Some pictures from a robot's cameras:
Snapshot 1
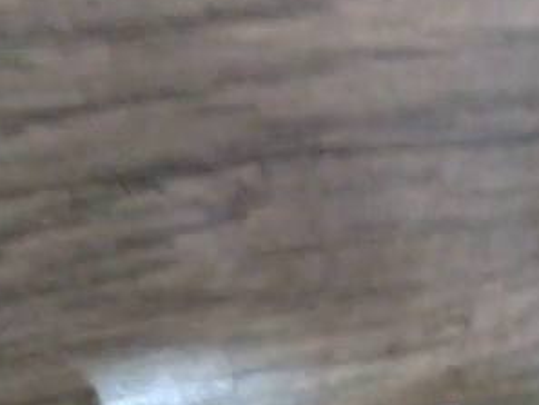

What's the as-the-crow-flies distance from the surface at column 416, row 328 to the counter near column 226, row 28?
That's roughly 5.4 centimeters.

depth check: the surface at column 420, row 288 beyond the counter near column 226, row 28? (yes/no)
yes

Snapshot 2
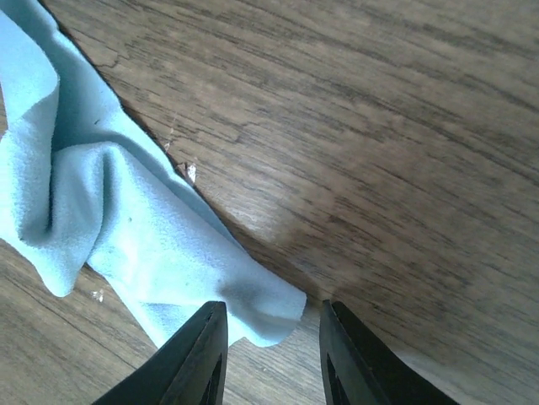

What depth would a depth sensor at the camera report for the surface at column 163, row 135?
9.9 centimeters.

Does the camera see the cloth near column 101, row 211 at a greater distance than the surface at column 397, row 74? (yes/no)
yes

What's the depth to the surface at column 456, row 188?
Approximately 7.9 centimeters.

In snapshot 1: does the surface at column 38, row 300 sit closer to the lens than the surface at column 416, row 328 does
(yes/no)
yes

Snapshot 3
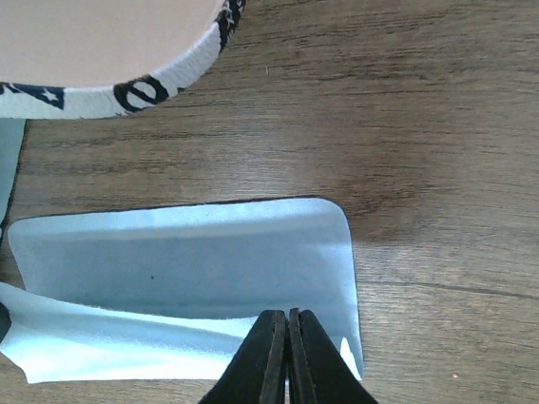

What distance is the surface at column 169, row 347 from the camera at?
14.5 centimeters from the camera.

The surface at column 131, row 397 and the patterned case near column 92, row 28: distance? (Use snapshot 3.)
Close to 16.0 centimeters.

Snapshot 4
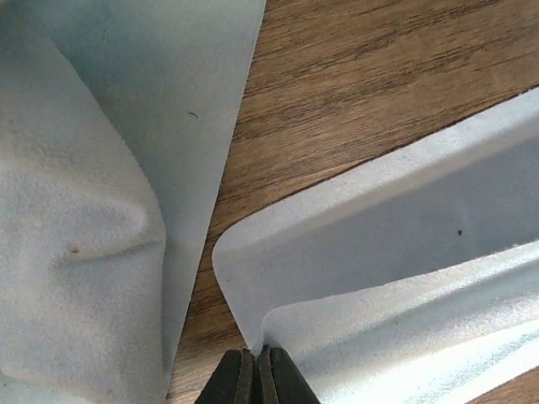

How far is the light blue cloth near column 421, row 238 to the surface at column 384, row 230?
I get 1.0 centimeters.

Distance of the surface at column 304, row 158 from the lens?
10.3 centimeters.

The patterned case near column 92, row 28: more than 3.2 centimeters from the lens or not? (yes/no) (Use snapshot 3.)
yes

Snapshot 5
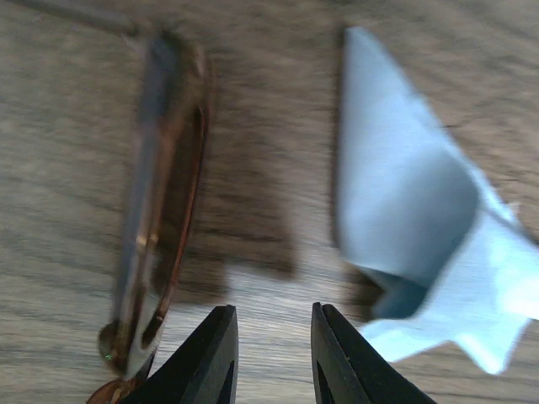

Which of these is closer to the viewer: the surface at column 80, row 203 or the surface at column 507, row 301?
That's the surface at column 80, row 203.

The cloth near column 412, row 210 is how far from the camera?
The cloth near column 412, row 210 sits about 9.4 centimeters away.

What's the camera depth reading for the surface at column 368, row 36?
Its depth is about 8.5 centimeters.

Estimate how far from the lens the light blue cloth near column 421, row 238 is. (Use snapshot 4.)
Depth: 10.9 centimeters.

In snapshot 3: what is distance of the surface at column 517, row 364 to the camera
11.8 centimeters.

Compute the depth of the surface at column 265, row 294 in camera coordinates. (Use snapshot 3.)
Roughly 13.2 centimeters from the viewpoint.

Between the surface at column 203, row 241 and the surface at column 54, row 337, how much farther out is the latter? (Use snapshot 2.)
by 4.6 centimeters

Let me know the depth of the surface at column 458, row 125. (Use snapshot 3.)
About 9.7 centimeters.

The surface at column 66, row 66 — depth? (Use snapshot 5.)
The depth is 7.4 centimeters.

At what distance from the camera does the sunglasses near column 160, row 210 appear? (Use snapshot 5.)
Around 8.9 centimeters.

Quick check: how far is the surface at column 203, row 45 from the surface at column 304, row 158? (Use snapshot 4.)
About 3.5 centimeters, straight-line.

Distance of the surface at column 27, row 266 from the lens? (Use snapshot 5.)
Estimated at 8.8 centimeters.

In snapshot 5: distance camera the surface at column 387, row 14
Around 8.5 centimeters.

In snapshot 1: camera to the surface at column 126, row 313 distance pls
That's 9.1 centimeters.

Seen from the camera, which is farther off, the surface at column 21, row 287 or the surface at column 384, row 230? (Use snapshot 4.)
The surface at column 384, row 230 is the more distant one.

